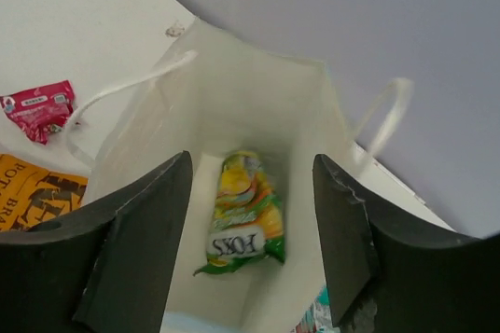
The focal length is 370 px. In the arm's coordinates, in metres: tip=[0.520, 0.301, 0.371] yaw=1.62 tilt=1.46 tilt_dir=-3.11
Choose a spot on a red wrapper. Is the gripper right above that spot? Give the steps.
Red wrapper: at (38, 110)
Going straight down, the gripper lands at: (224, 286)
Offset right in the picture ≈ -0.259 m
Offset up in the picture ≈ 0.203 m
Picture right, in the arm's axes = (cos(yaw), sin(yaw)) = (cos(1.62), sin(1.62)) = (-0.049, 0.999)
Picture up, in the arm's axes = (-sin(yaw), cos(yaw)) = (-0.999, -0.049)
Move = offset right × picture right + offset up × picture up = -0.259 × (-0.049, 0.999) + 0.203 × (-0.999, -0.049) = (-0.190, -0.269) m
Goal = tip + move = (0.520, 0.301) + (-0.190, -0.269) = (0.330, 0.032) m
Distance to move = √((-0.190)² + (-0.269)²) = 0.329 m
Lined up (within 0.02 m)? 0.329 ≥ 0.02, so no
